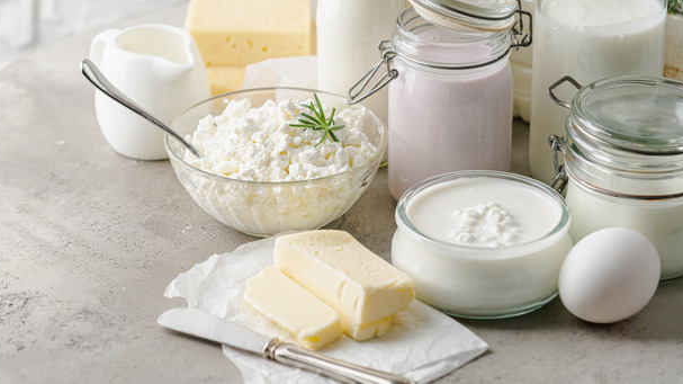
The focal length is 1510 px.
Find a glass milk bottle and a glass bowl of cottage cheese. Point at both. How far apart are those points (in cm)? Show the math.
Glass milk bottle: pixel (357, 0), depth ~ 102.8 cm
Glass bowl of cottage cheese: pixel (277, 158), depth ~ 95.9 cm
Gap across the image ~ 11.8 cm
Depth gap = 102.8 - 95.9 = 6.9 cm
Distance = sqrt(gap across the image**2 + depth gap**2) = sqrt(11.8**2 + 6.9**2) = 13.7 cm
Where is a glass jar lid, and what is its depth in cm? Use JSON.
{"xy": [646, 114], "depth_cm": 91.7}
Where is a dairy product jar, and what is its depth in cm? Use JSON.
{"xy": [447, 76], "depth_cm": 97.1}
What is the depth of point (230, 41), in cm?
119.3
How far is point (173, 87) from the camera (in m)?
1.072
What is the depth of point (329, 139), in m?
0.984
